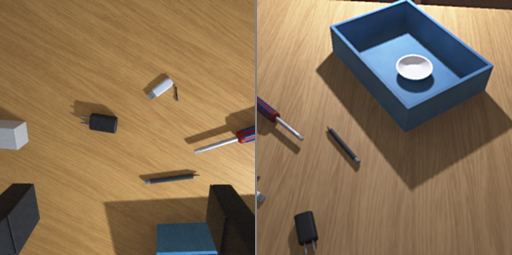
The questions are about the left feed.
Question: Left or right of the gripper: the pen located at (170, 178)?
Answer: Right

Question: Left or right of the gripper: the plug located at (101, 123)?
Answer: Left

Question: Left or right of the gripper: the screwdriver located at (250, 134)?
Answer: Right

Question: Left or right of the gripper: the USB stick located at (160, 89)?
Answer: Right

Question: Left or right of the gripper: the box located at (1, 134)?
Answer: Left

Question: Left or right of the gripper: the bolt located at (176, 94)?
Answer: Right

